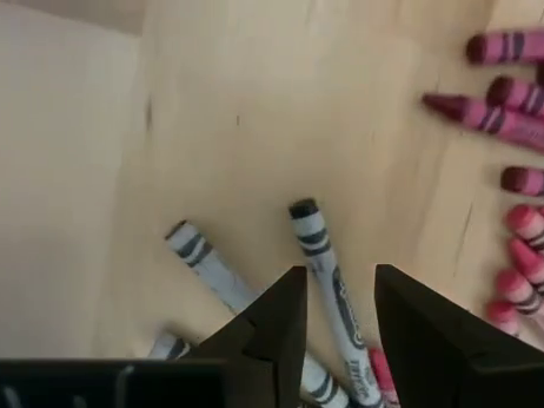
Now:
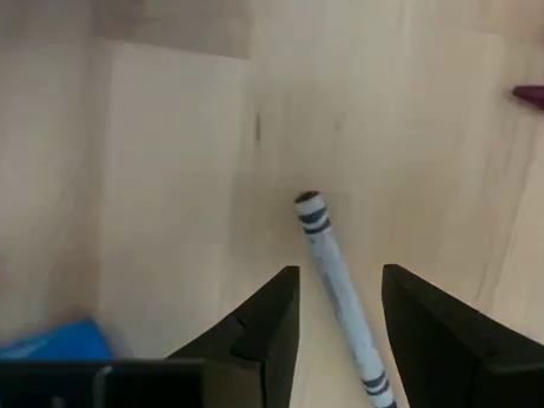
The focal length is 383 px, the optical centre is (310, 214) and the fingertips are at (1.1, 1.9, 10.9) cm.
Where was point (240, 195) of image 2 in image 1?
[125, 191]
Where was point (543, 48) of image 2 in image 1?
[453, 59]
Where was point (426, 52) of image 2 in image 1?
[337, 50]
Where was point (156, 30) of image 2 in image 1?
out of view
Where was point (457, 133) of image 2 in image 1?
[366, 138]
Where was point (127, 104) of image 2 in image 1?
out of view
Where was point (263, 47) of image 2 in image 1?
[159, 27]
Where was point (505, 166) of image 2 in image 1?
[413, 176]
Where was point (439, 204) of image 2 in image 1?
[344, 212]
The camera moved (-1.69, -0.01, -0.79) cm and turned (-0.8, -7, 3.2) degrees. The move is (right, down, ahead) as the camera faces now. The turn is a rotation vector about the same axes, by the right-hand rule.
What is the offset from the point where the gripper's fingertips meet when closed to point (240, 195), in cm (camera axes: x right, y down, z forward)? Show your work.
Same point in image 1: (125, 191)
Lens distortion: small
With the camera's turn undone = (125, 191) rotated by (0.8, 7, -3.2) degrees = (179, 195)
Disparity in x = 179 - 240 = -61 px
Pixels from centre = 179 - 310 = -131 px
Depth = (focal length * move right - pixels from centre * move ahead) / disparity = (383 * (-1.69) - (-131) * (-0.79)) / (-61) = (-647.27 - 103.49) / (-61) = -750.76 / (-61) = 12.3 cm
Right of the camera = (x - centre x) * depth / focal length = (240 - 310) * 12.3 / 383 = -2.2 cm
Down from the camera = (y - centre y) * depth / focal length = (195 - 214) * 12.3 / 383 = -0.6 cm
Offset = (right, down, depth) - fingertips = (-2.2, -0.6, 12.3) - (1.1, 1.9, 10.9) = (-3.3, -2.5, 1.4) cm
Between the fingers? no
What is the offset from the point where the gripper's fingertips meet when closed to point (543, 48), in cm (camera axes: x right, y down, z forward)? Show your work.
Same point in image 1: (453, 59)
Lens distortion: small
With the camera's turn undone = (453, 59) rotated by (0.8, 7, -3.2) degrees = (500, 34)
Disparity in x = 500 - 543 = -43 px
Pixels from centre = 500 - 310 = 190 px
Depth = (focal length * move right - pixels from centre * move ahead) / disparity = (383 * (-1.69) - 190 * (-0.79)) / (-43) = (-647.27 - (-150.1)) / (-43) = -497.17 / (-43) = 11.6 cm
Right of the camera ≈ 7.2 cm
Down from the camera ≈ -5.1 cm
Offset = (right, down, depth) - fingertips = (7.2, -5.1, 11.6) - (1.1, 1.9, 10.9) = (6.1, -7.0, 0.7) cm
Between the fingers? no
